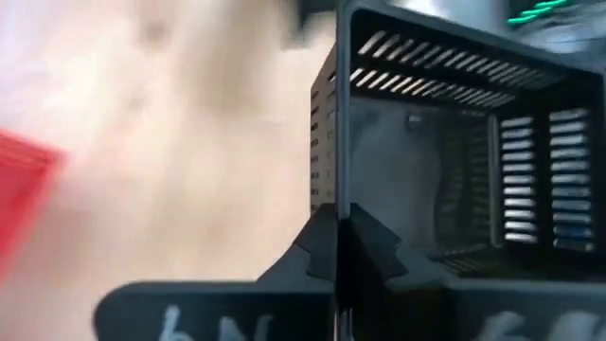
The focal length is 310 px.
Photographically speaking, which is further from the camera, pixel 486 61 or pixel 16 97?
pixel 16 97

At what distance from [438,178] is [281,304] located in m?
0.231

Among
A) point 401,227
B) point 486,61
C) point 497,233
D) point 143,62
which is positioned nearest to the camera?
point 486,61

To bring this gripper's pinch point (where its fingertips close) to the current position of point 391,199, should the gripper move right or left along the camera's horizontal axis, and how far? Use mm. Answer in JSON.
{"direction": "right", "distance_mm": 52}

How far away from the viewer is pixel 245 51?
416 mm

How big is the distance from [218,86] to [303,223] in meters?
0.208

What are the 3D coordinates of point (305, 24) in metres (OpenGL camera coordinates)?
(0.005, 0.232, -0.483)

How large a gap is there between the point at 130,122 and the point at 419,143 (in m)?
0.288

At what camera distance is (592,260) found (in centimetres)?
20.2

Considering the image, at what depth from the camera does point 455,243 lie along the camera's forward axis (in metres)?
0.240

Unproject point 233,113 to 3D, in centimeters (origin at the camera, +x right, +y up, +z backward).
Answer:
(-8.7, 7.3, -38.8)

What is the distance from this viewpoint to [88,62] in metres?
0.313

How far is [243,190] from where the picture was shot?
14.77 inches

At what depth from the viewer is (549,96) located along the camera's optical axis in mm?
227

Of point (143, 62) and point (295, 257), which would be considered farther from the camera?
point (143, 62)

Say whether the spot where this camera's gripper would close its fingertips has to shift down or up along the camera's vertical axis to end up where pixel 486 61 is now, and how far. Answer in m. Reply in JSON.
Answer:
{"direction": "up", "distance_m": 0.085}

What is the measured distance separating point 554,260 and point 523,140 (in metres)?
0.095

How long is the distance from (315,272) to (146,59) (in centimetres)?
36.5

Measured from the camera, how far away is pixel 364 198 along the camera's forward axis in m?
0.205

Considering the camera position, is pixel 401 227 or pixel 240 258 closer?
pixel 401 227

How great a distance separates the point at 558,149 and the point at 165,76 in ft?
1.258

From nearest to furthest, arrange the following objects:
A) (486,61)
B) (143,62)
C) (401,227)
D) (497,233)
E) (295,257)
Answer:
1. (295,257)
2. (486,61)
3. (401,227)
4. (497,233)
5. (143,62)

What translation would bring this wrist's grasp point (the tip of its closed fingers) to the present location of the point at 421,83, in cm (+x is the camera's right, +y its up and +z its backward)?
(7.1, 7.8, -9.8)

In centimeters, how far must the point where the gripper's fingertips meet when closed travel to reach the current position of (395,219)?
12.2

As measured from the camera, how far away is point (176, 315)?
35mm

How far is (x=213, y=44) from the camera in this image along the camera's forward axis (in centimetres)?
39.3

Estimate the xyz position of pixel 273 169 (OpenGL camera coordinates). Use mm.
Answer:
(-38, 3, -403)
